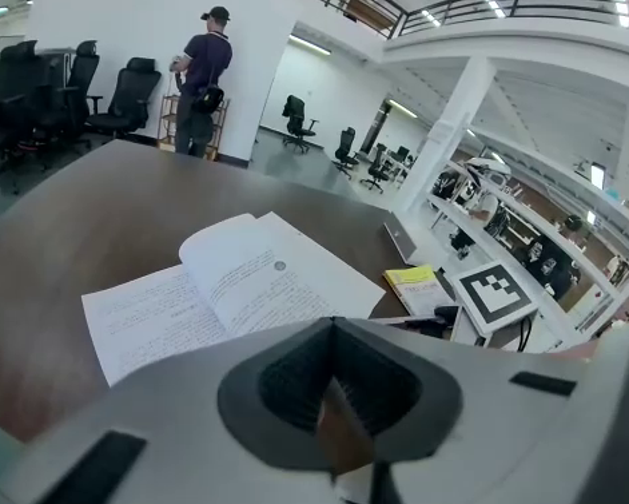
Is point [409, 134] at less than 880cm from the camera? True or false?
true
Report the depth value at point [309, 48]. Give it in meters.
3.239m, roughly.
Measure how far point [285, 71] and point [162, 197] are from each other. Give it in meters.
Looks like 5.102m.
